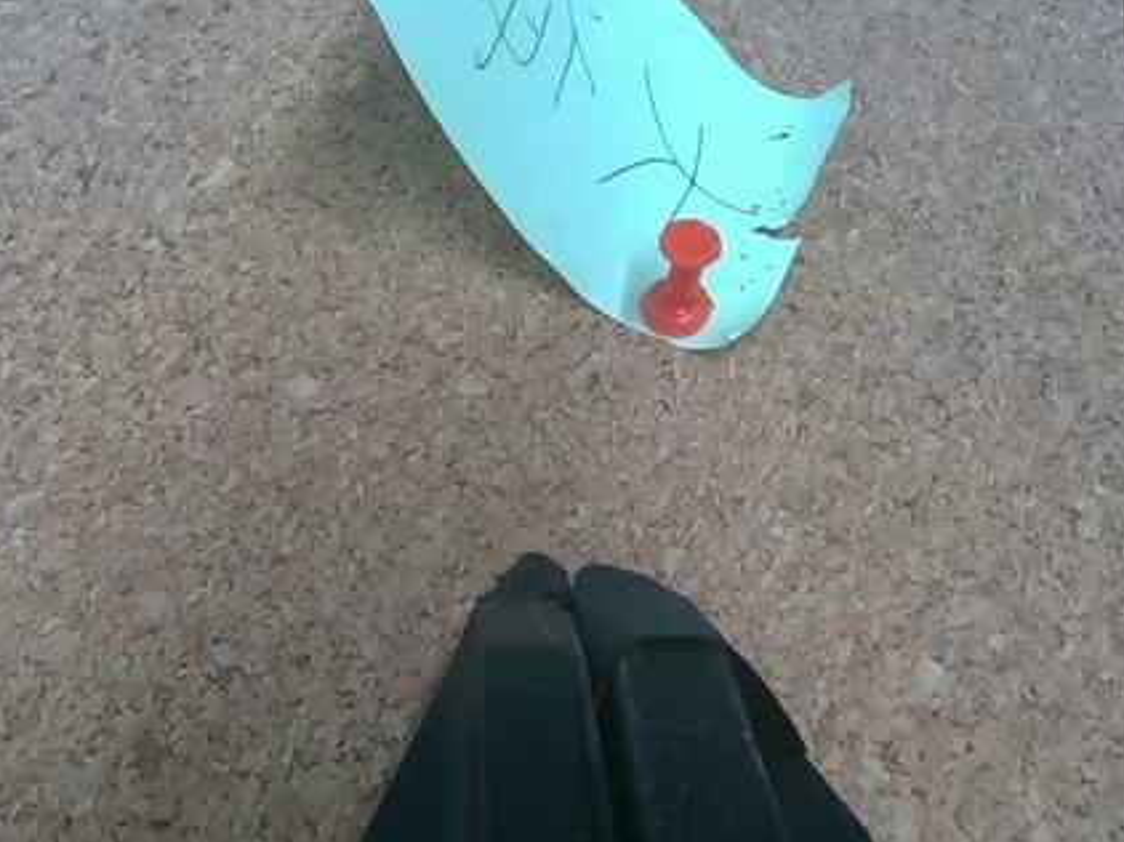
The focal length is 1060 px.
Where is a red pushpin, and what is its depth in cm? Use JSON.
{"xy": [677, 307], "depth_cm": 12.3}
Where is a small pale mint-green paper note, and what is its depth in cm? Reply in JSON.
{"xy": [587, 99], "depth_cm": 13.4}
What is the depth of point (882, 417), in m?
0.12
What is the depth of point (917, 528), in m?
0.11
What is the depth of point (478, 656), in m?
0.08
